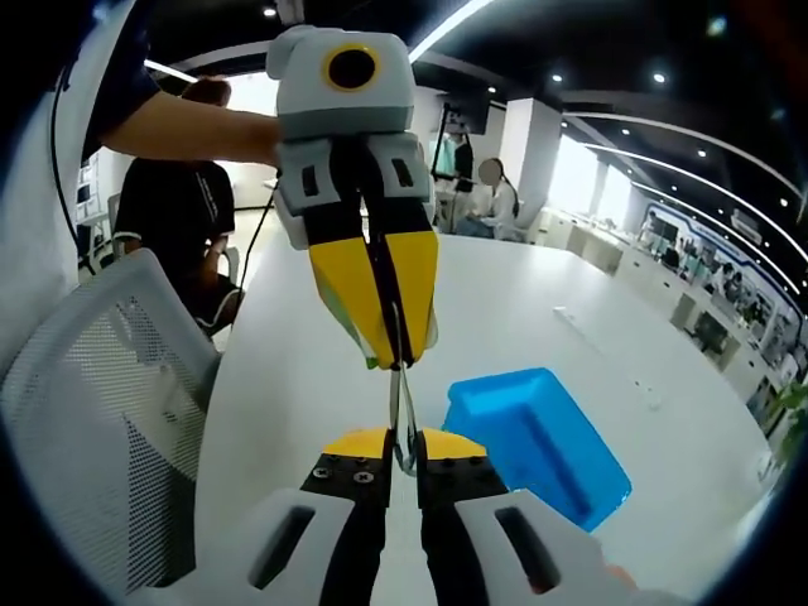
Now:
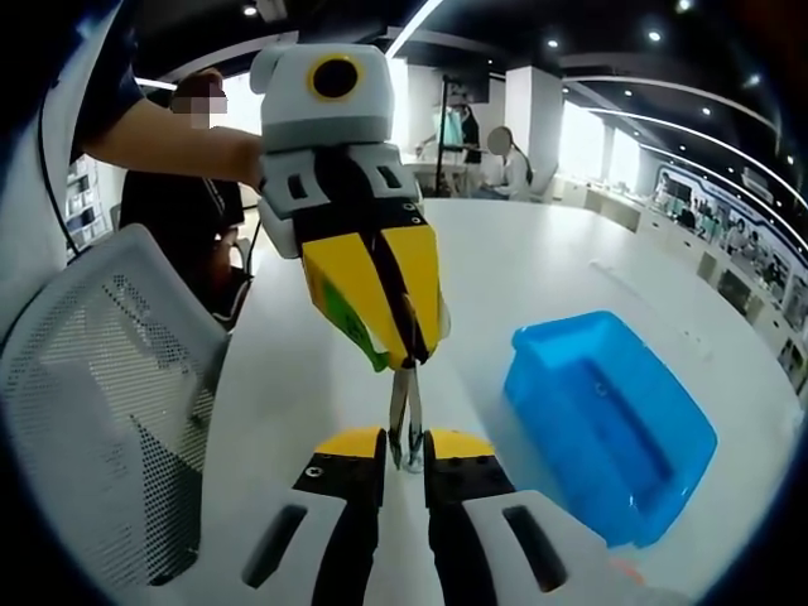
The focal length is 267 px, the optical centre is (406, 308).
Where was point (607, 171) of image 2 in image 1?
[596, 206]
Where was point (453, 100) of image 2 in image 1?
[451, 128]
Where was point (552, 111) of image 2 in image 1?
[548, 144]
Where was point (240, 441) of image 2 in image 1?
[229, 448]
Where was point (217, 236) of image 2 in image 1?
[208, 242]
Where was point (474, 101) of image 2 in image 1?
[470, 131]
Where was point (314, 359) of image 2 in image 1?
[291, 386]
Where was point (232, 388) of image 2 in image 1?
[223, 404]
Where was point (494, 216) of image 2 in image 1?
[469, 256]
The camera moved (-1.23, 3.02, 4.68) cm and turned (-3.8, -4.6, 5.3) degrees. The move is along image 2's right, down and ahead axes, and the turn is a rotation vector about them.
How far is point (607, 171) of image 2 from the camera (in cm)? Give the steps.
Same point in image 1: (596, 206)
Lens distortion: too large to triangulate
Depth ≈ 337.3 cm
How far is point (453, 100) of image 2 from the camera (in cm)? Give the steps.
Same point in image 1: (451, 128)
Lens distortion: too large to triangulate
Depth ≈ 146.1 cm
